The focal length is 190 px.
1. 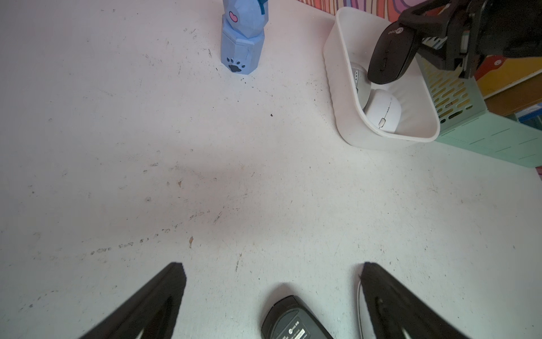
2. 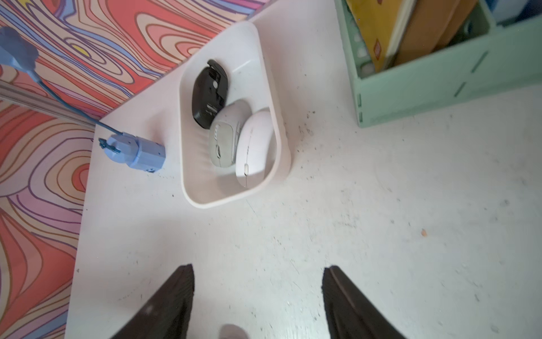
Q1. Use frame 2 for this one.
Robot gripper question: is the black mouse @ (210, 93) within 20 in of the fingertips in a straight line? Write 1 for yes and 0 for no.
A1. 1

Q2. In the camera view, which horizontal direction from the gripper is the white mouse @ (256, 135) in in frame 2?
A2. left

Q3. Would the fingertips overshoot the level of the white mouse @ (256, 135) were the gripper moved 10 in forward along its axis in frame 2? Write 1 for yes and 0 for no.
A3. 1

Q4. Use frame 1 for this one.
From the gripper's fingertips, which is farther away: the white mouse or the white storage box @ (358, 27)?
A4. white storage box

